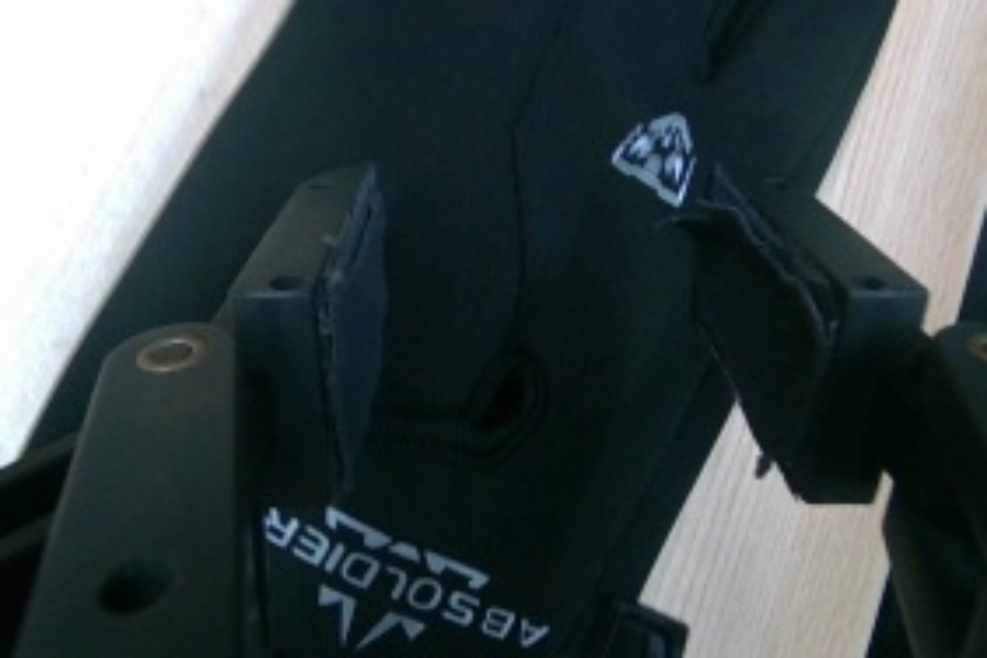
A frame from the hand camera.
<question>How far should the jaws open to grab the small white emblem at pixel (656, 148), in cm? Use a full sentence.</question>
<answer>From the image, the width of the small white emblem at pixel (656, 148) is estimated at 1.4 cm.</answer>
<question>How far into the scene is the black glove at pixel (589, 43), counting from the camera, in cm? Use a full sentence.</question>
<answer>The black glove at pixel (589, 43) sits 14.6 cm from the camera.</answer>
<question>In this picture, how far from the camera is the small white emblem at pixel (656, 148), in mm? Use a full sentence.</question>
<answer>The distance from the camera to the small white emblem at pixel (656, 148) is 140 mm.</answer>
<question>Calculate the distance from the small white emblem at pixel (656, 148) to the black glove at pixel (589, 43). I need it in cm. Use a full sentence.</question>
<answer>The distance from the small white emblem at pixel (656, 148) to the black glove at pixel (589, 43) is 2.4 cm.</answer>
